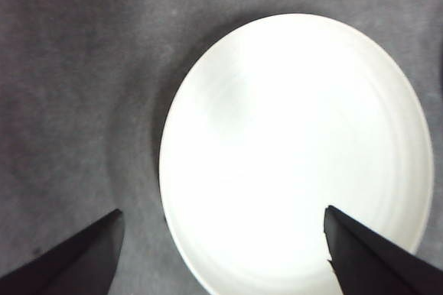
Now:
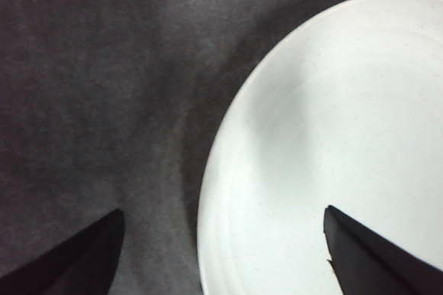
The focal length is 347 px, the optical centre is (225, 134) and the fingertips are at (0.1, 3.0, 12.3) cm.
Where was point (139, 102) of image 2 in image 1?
[121, 86]
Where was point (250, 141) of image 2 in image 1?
[199, 114]
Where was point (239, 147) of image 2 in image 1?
[190, 116]
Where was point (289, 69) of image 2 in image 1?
[224, 66]
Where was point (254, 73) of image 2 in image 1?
[197, 65]
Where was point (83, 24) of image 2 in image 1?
[83, 34]
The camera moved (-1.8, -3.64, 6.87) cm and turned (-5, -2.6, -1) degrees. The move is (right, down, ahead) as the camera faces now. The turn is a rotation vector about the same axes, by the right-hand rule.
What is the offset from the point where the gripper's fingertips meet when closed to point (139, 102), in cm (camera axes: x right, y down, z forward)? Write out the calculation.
Same point in image 1: (121, 86)
Lens distortion: small
With the camera's turn undone = (121, 86) rotated by (5, 2.6, 1) degrees = (138, 54)
Disparity in y = 54 − 102 = -48 px
Pixels from centre = 54 − 134 = -80 px
Depth = (focal length × move down − pixels from centre × move ahead) ÷ disparity = (347 × (-3.64) − (-80) × 6.87) ÷ (-48) = (-1263.08 − (-549.6)) ÷ (-48) = -713.48 ÷ (-48) = 14.9 cm
Right of the camera = (x − centre x) × depth ÷ focal length = (139 − 225) × 14.9 ÷ 347 = -3.7 cm
Down from the camera = (y − centre y) × depth ÷ focal length = (102 − 134) × 14.9 ÷ 347 = -1.4 cm
From the fingertips = (right, down, depth) − fingertips = (-3.7, -1.4, 14.9) − (0.1, 3.0, 12.3) = (-3.8, -4.4, 2.6) cm
Would the fingertips close on that exact spot? no
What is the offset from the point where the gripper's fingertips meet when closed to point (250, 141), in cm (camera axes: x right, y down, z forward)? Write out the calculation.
Same point in image 1: (199, 114)
Lens distortion: small
With the camera's turn undone = (199, 114) rotated by (5, 2.6, 1) degrees = (215, 83)
Disparity in y = 83 − 141 = -58 px
Pixels from centre = 83 − 134 = -51 px
Depth = (focal length × move down − pixels from centre × move ahead) ÷ disparity = (347 × (-3.64) − (-51) × 6.87) ÷ (-58) = (-1263.08 − (-350.37)) ÷ (-58) = -912.71 ÷ (-58) = 15.7 cm
Right of the camera = (x − centre x) × depth ÷ focal length = (250 − 225) × 15.7 ÷ 347 = 1.1 cm
Down from the camera = (y − centre y) × depth ÷ focal length = (141 − 134) × 15.7 ÷ 347 = 0.3 cm
From the fingertips = (right, down, depth) − fingertips = (1.1, 0.3, 15.7) − (0.1, 3.0, 12.3) = (1.0, -2.7, 3.4) cm
Would the fingertips close on that exact spot? no
